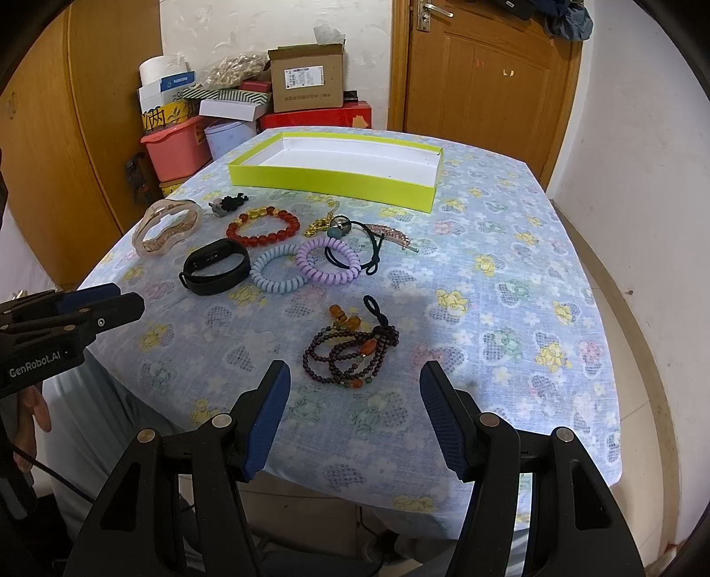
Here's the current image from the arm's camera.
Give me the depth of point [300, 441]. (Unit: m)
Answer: 0.137 meters
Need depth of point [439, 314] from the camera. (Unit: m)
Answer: 0.197 meters
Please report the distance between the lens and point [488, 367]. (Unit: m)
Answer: 0.167 meters
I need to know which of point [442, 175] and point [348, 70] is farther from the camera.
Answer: point [348, 70]
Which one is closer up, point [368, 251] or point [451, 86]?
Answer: point [368, 251]
